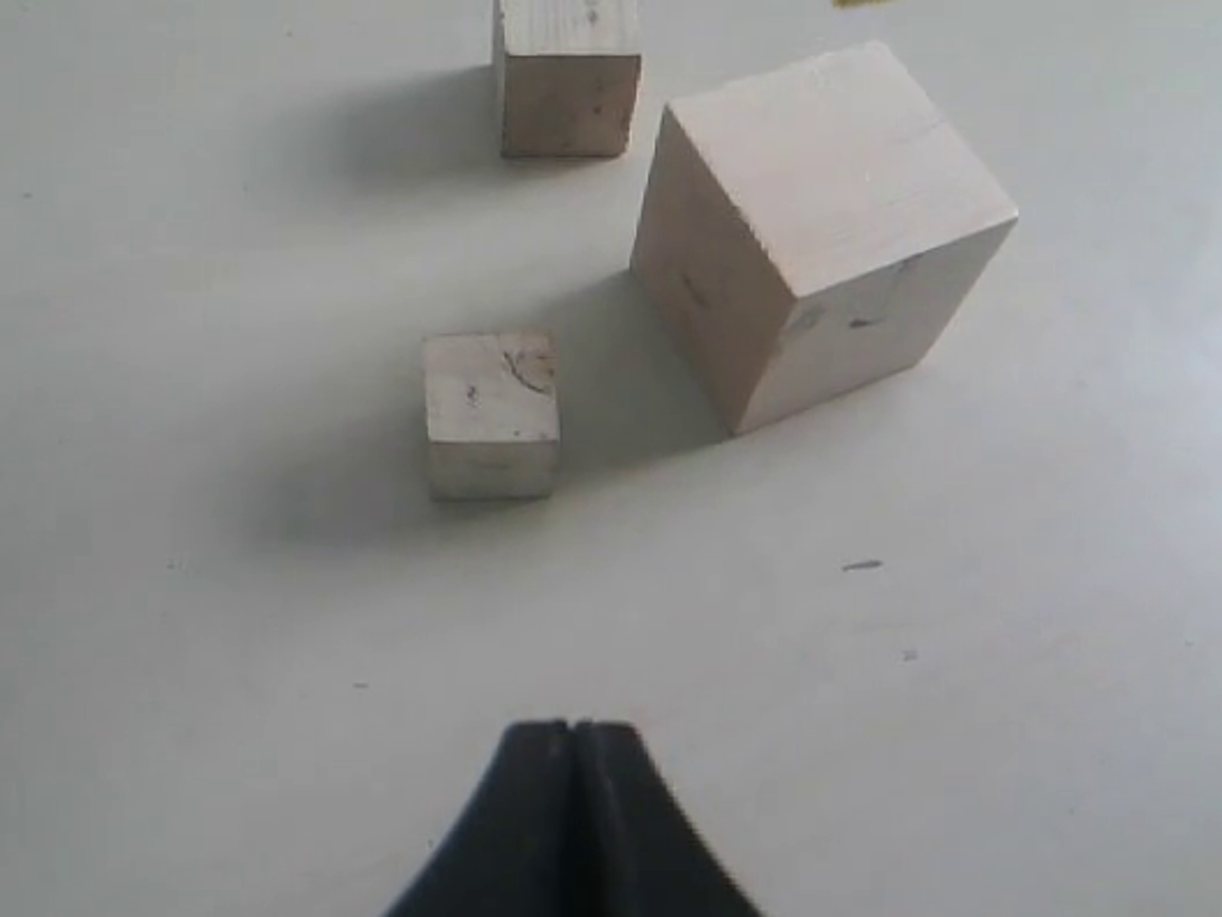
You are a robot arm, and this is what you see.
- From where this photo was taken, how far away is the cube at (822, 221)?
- 33.1 centimetres
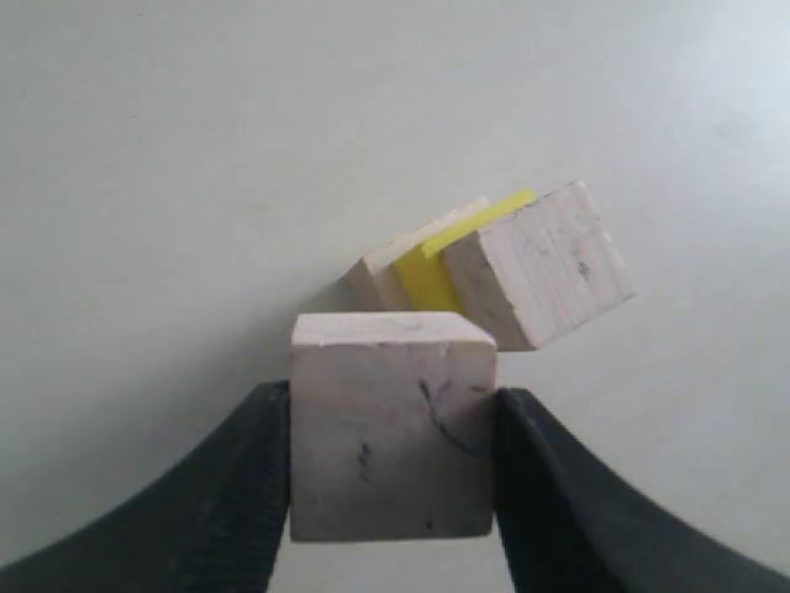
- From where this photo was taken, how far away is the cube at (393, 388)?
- 11.3 centimetres
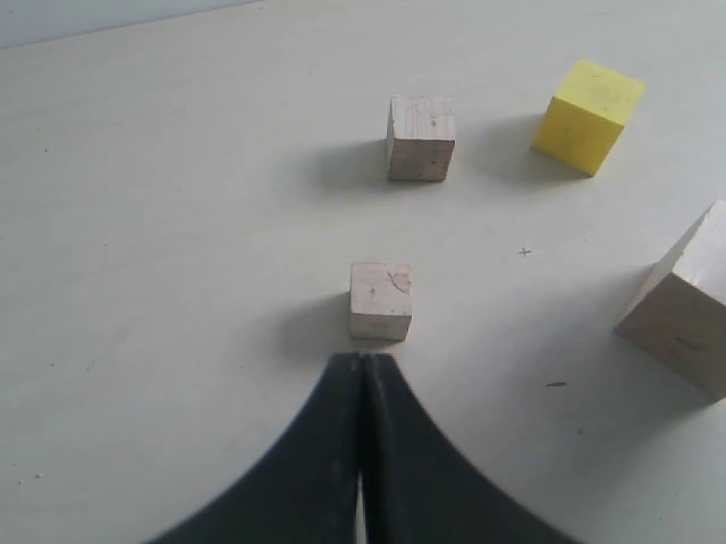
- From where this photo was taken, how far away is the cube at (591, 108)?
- 44.4 centimetres
